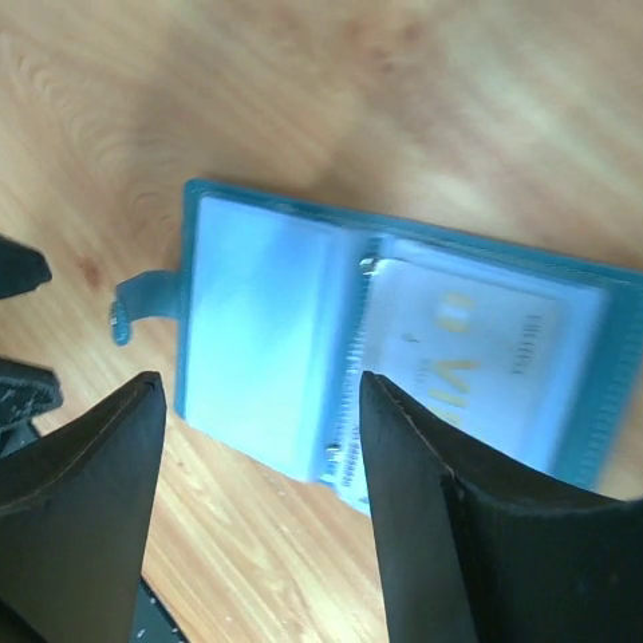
**If a printed copy of the photo were rotated by 180 degrees once, where would the white VIP credit card @ (481, 328) be, left or right?**
Left

**Would the white VIP credit card @ (481, 328) be on the left or right hand side of a person looking over the camera's shoulder?**
Right

